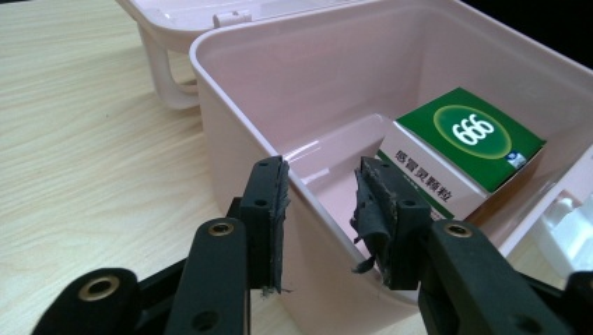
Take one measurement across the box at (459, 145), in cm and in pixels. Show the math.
True size: about 7.7 cm
Edges: (424, 104), (497, 189)
Size in the image = sqrt((497 - 424)^2 + (189 - 104)^2) = 112 px
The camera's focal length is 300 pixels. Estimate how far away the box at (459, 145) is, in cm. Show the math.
Distance from the camera = focal length * true size / size in the image = 300 * 7.7 / 112 = 20.6 cm
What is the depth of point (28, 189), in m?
0.222
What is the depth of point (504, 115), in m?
0.226
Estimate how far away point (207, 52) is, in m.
0.159
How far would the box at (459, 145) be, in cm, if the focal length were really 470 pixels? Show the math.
Distance from the camera = focal length * true size / size in the image = 470 * 7.7 / 112 = 32.3 cm
